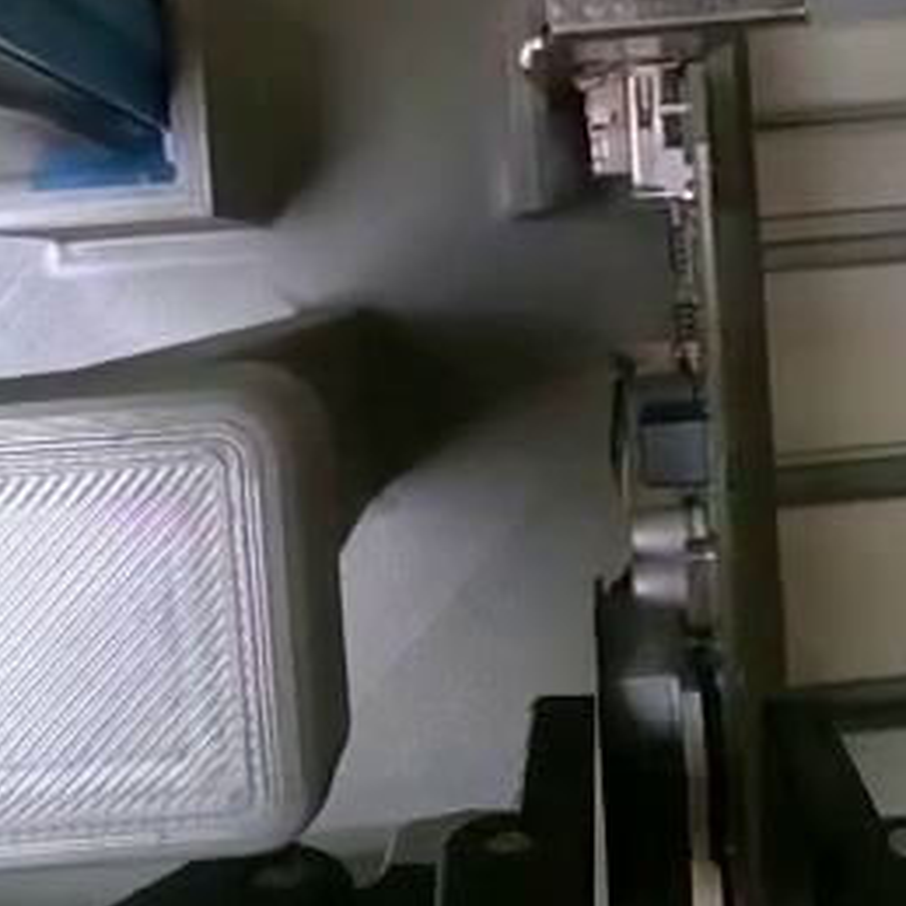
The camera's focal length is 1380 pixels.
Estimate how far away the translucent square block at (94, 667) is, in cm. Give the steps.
Actual size ≈ 2.7 cm
Edges: (72, 393), (110, 857)
Size in the image = √((110 - 72)² + (857 - 393)²) = 466 px
Distance = focal length × actual size / size in the image = 1380 × 2.7 / 466 = 8.0 cm
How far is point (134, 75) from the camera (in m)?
0.166
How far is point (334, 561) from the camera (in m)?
0.091
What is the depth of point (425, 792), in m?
0.221
